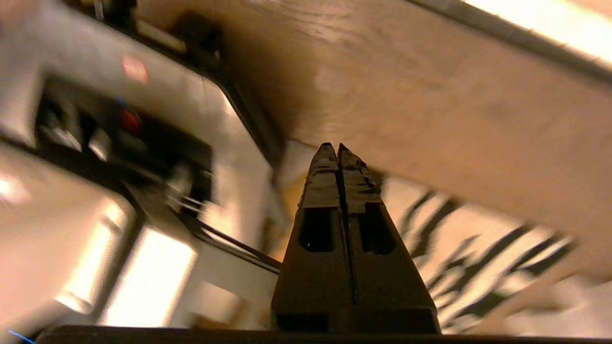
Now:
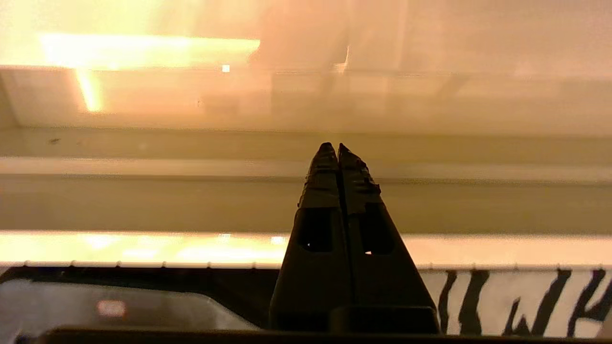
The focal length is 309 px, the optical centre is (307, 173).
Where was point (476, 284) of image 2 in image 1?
[444, 211]
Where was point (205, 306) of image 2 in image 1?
[216, 99]
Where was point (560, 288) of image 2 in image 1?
[511, 241]
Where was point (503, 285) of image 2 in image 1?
[466, 221]
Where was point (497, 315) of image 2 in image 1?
[449, 244]
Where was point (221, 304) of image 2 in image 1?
[230, 102]
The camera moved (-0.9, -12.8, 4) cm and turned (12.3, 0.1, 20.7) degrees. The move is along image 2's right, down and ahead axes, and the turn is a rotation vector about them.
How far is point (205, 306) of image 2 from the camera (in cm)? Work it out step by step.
Match in image 1: (216, 99)
Lens distortion: small
With the camera's turn undone = (216, 99) rotated by (-12.3, -0.1, -20.7) degrees = (209, 201)
Parallax in y = 201 − 306 = -105 px
Pixels from centre = 201 − 173 = 28 px
Depth = (focal length × move down − pixels from centre × move ahead) / parallax = (309 × (-12.8) − 28 × 4) / (-105) = (-3955.2 − 112) / (-105) = -4067.2 / (-105) = 38.7 cm
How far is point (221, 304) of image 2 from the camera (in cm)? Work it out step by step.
Match in image 1: (230, 102)
Lens distortion: small
With the camera's turn undone = (230, 102) rotated by (-12.3, -0.1, -20.7) degrees = (223, 199)
Parallax in y = 199 − 304 = -105 px
Pixels from centre = 199 − 173 = 26 px
Depth = (focal length × move down − pixels from centre × move ahead) / parallax = (309 × (-12.8) − 26 × 4) / (-105) = (-3955.2 − 104) / (-105) = -4059.2 / (-105) = 38.7 cm
